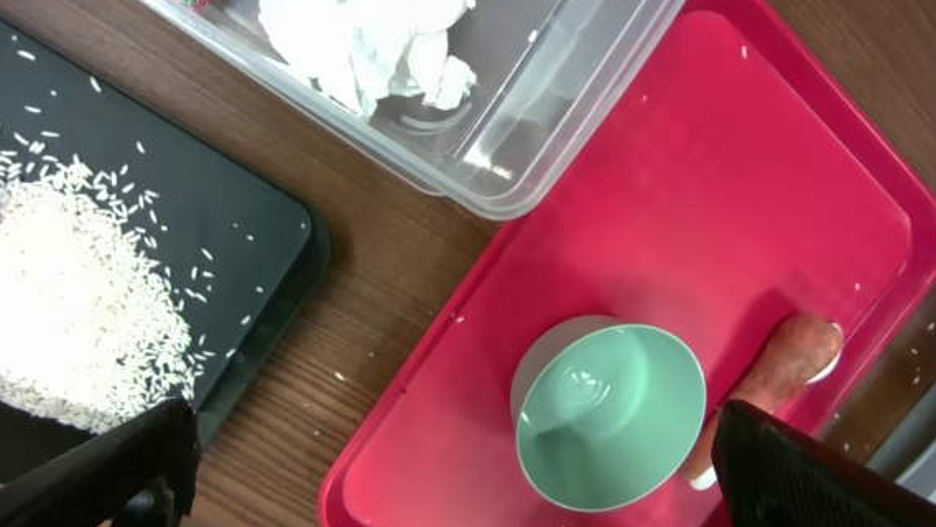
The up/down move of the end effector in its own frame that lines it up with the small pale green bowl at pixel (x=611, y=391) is 172 mm down.
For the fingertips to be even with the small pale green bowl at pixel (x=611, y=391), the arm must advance 201 mm.
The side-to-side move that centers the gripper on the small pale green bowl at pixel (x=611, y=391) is 100 mm right.
